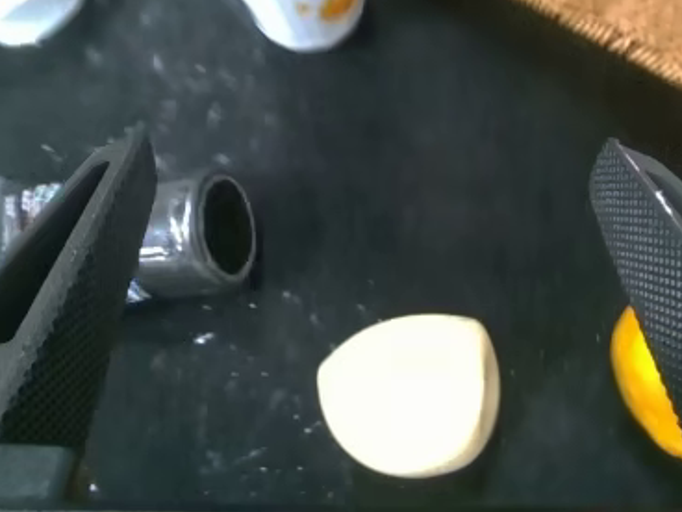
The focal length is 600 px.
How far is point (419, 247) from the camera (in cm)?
23.8
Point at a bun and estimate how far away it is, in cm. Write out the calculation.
Location: (410, 390)
Opposite edges: (319, 396), (499, 396)
Size in pixels = 499 - 319 = 180 px
Real size ≈ 6.1 cm
Depth = focal length * real size / size in pixels = 600 * 6.1 / 180 = 20.3 cm
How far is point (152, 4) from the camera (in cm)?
28.6
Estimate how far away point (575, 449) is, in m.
0.213
